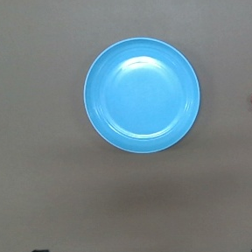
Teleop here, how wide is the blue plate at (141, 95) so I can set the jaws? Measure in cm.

19.8 cm.

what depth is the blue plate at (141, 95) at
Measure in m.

0.598 m.

